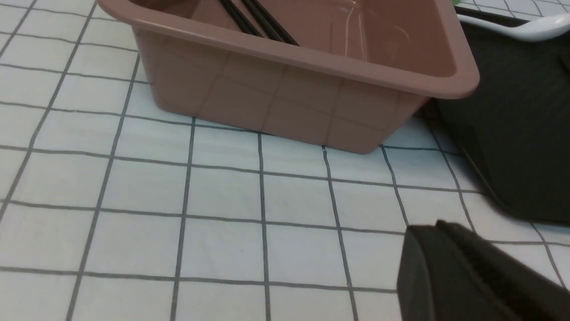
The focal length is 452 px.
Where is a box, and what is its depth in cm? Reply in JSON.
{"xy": [287, 95], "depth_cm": 28.1}
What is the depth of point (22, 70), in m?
0.325
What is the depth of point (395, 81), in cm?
24.8
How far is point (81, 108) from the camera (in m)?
0.308
